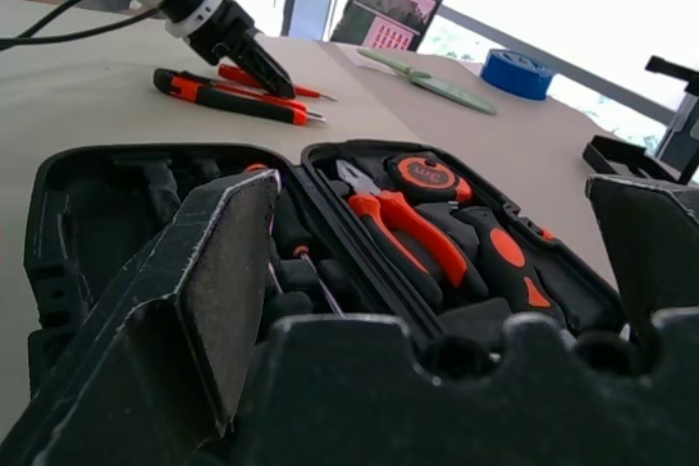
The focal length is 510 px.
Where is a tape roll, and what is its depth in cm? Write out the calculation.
Pixel: (511, 72)
Opposite edges: (487, 61), (548, 88)
Apparent span = √((548 - 487)² + (88 - 61)²) = 67 px
Real span ≈ 10.9 cm
Depth = focal length × real span / apparent span = 510 × 10.9 / 67 = 83.0 cm
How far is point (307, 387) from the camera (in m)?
0.047
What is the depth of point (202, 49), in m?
0.468
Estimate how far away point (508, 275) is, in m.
0.302
